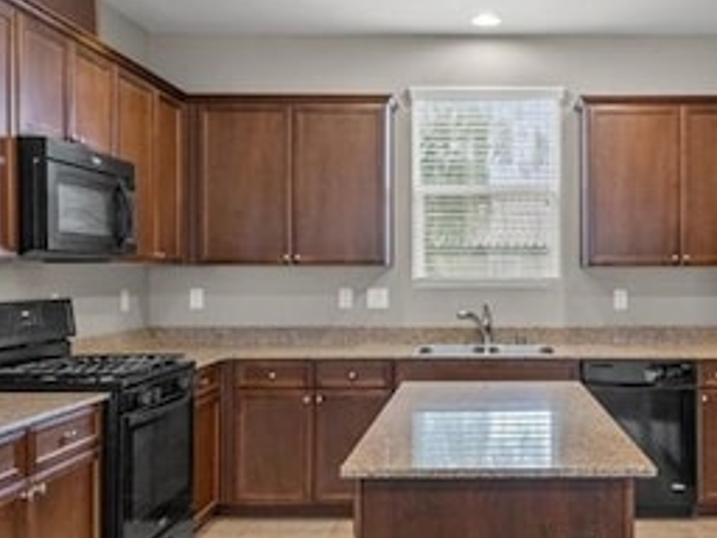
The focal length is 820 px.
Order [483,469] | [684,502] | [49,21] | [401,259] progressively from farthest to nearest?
[401,259], [684,502], [49,21], [483,469]

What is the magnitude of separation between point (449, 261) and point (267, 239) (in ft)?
3.66

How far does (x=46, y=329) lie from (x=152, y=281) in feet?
4.61

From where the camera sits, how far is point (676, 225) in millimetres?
4669

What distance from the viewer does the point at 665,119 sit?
4684 millimetres

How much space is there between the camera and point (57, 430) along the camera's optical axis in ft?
9.83

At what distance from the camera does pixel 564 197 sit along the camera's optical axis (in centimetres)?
503

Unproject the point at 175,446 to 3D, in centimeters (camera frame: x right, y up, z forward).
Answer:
(-79, -80, 384)

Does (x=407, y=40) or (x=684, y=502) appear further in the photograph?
(x=407, y=40)

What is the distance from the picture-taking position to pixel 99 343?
4.65m

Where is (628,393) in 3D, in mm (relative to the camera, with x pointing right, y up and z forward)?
(1509, -692, 4380)

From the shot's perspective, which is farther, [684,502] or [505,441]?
[684,502]

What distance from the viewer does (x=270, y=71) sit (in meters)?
5.31

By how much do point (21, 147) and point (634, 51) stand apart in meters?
3.56

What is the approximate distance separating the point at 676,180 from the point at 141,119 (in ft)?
9.89

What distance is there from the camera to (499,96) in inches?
199

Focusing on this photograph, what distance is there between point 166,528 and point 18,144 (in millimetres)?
1719

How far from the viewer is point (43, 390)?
333 centimetres

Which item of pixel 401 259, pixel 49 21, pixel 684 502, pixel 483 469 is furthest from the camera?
pixel 401 259

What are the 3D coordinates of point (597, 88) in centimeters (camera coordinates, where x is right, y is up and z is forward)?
(152, 114, 501)

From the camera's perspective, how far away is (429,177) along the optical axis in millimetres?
5137

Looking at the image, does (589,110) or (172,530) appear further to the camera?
(589,110)

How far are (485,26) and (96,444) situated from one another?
127 inches
